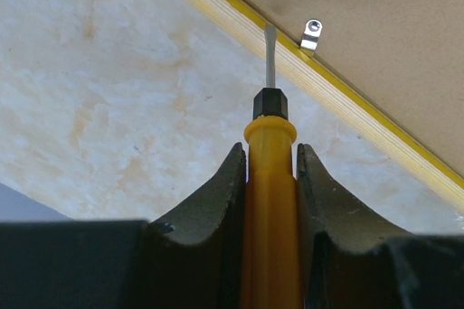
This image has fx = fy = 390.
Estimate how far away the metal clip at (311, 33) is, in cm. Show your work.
True size ≈ 1.7 cm
Edge pixels: (306, 50), (316, 20)
Apparent size = √((316 − 306)² + (50 − 20)²) = 32 px
Distance = focal length × true size / apparent size = 390 × 1.7 / 32 = 20.7 cm
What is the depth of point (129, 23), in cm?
22.8
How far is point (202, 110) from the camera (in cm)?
26.1
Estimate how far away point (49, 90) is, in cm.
27.9
